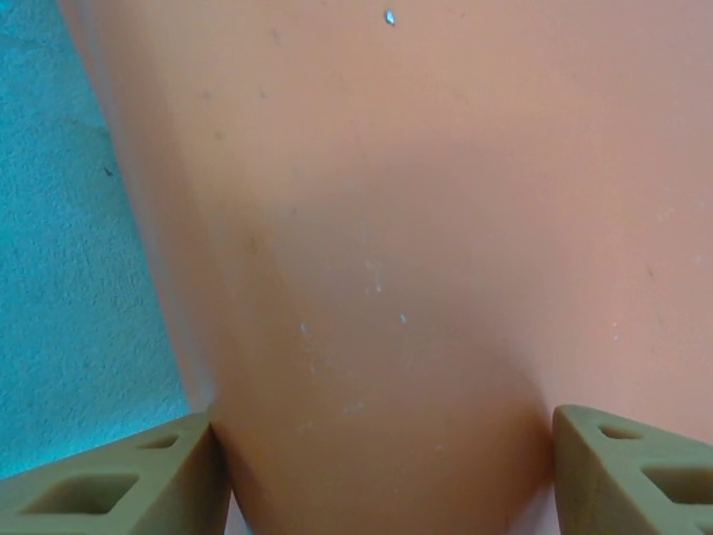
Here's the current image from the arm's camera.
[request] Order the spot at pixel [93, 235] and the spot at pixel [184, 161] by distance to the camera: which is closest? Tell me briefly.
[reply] That would be the spot at pixel [184, 161].
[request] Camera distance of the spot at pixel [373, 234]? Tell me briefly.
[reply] The depth is 8.4 centimeters.
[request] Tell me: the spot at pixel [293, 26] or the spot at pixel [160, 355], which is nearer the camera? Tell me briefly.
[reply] The spot at pixel [293, 26], by the look of it.
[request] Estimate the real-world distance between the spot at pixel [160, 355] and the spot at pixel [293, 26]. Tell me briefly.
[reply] It comes to 8.2 centimeters.
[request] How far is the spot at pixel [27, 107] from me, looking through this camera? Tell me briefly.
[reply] It's about 11.4 centimeters away.
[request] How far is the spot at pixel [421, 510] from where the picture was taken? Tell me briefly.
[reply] Looks like 8.4 centimeters.
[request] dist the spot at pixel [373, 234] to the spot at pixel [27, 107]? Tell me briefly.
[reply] Around 8.5 centimeters.
